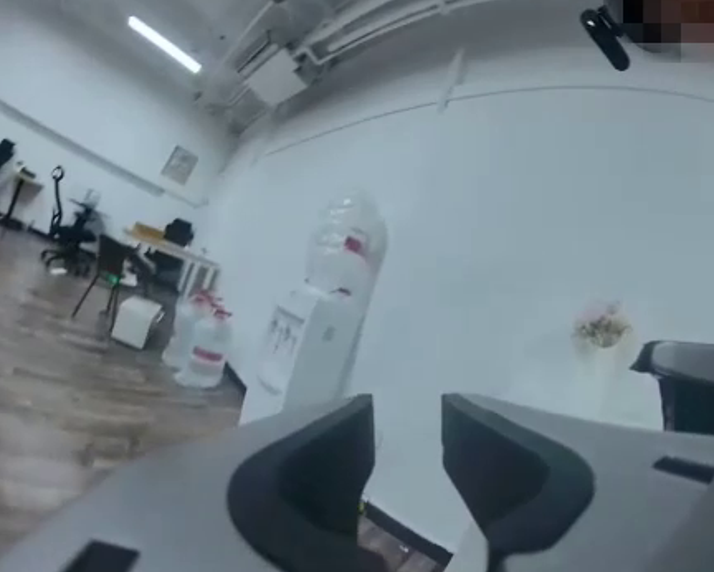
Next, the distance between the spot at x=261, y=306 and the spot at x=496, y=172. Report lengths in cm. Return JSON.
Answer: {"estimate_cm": 166.6}
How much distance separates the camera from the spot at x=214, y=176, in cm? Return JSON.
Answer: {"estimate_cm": 402.9}
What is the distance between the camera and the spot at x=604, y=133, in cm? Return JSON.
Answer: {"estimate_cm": 63.1}
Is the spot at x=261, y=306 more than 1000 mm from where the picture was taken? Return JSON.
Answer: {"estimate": true}
